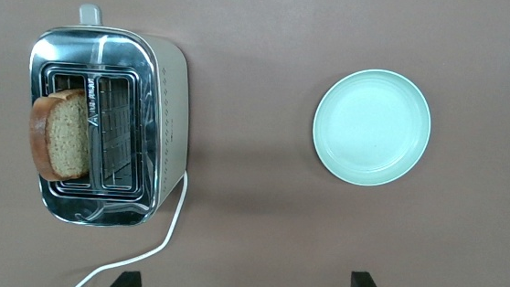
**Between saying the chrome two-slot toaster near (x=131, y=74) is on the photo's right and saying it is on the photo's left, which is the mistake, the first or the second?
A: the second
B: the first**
B

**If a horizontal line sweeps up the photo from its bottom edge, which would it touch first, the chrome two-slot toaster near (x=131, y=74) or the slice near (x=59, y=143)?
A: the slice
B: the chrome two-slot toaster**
A

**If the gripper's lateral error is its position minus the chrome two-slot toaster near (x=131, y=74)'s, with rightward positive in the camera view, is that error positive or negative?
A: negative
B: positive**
B

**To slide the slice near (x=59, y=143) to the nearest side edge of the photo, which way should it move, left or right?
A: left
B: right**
A

